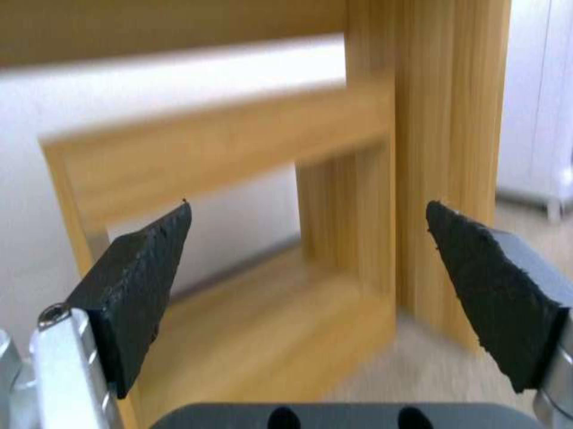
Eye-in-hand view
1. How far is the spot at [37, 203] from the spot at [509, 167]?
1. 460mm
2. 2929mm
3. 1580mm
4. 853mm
3.
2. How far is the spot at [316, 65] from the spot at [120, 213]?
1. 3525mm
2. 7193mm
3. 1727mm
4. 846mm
4.
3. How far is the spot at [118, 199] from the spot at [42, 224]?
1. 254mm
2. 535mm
2.
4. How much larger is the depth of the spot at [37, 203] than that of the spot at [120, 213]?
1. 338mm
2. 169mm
1.
